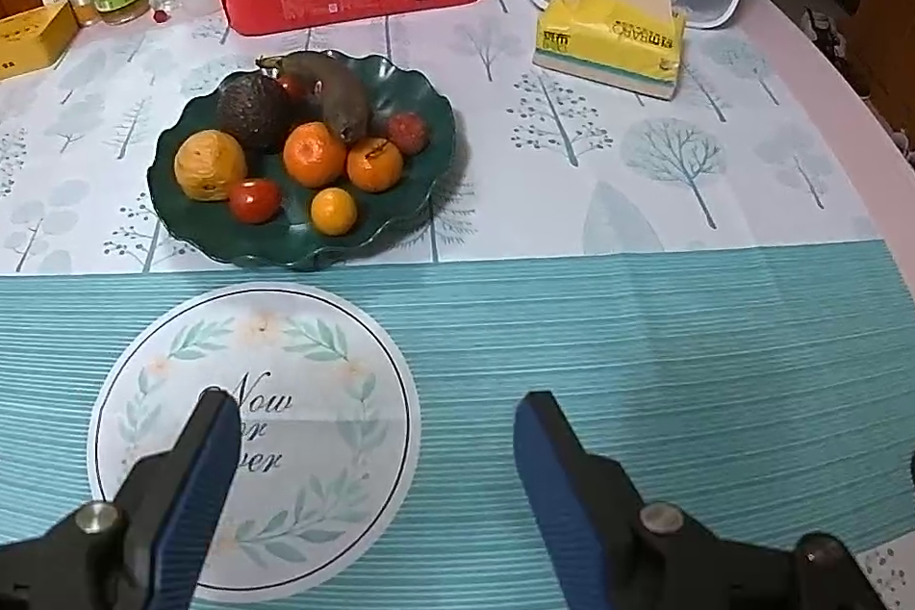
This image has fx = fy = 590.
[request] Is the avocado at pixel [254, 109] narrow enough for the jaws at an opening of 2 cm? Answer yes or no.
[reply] No
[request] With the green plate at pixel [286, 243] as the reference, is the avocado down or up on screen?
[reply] Up
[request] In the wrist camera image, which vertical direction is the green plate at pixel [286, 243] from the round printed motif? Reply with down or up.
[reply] Up
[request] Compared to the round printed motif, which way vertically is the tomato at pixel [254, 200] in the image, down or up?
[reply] Up
